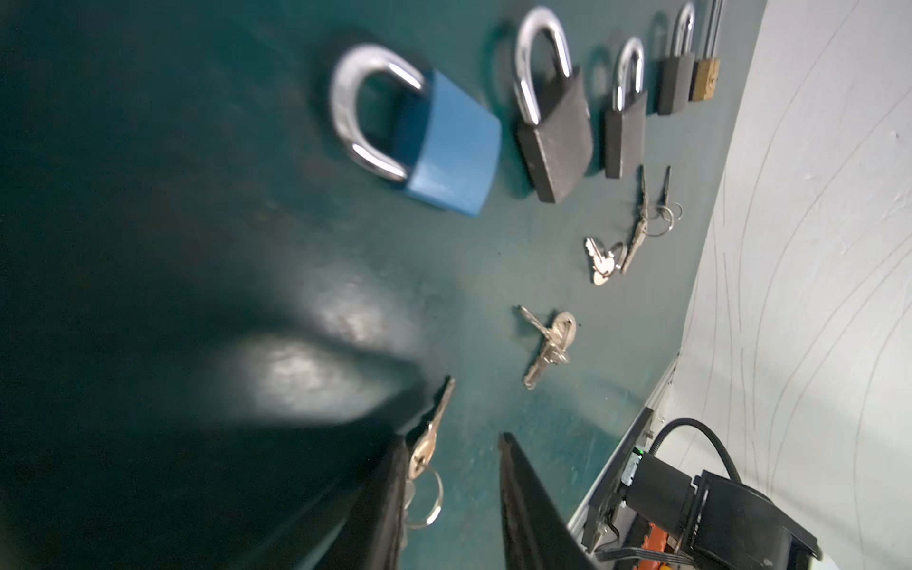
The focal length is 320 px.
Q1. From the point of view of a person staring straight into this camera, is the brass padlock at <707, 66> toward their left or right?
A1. left

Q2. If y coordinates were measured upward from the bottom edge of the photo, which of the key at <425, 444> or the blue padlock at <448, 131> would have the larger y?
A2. the blue padlock

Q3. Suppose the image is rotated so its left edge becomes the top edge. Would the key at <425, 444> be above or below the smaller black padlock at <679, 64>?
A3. above

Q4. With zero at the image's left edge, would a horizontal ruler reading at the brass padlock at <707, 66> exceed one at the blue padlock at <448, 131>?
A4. yes

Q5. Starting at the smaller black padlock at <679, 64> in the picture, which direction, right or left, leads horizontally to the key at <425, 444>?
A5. left

